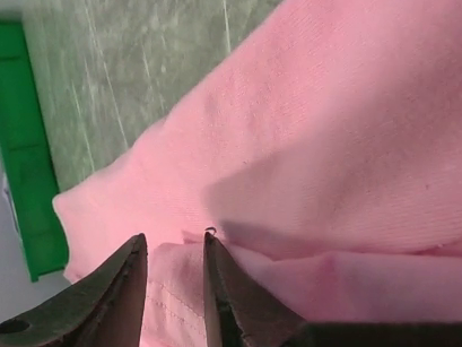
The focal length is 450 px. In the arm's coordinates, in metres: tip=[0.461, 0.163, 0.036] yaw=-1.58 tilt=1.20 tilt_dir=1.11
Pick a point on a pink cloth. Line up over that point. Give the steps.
Pink cloth: at (359, 149)
Going straight down, the gripper lands at: (223, 235)
Gap right in the picture ~ 0.056 m
Gap up in the picture ~ 0.051 m
Picture right, in the arm's axes = (cos(yaw), sin(yaw)) = (cos(-1.58), sin(-1.58)) = (-0.009, -1.000)
Picture up, in the arm's axes = (-sin(yaw), cos(yaw)) = (1.000, -0.009)
Move = gap right * picture right + gap up * picture up = 0.056 * (-0.009, -1.000) + 0.051 * (1.000, -0.009) = (0.050, -0.056) m
Target = tip + move = (0.461, 0.163) + (0.050, -0.056) = (0.511, 0.107) m
Length of the move = sqrt(0.050**2 + (-0.056)**2) = 0.075 m
Lined up before moving (within 0.02 m)? 0.075 >= 0.02, so no
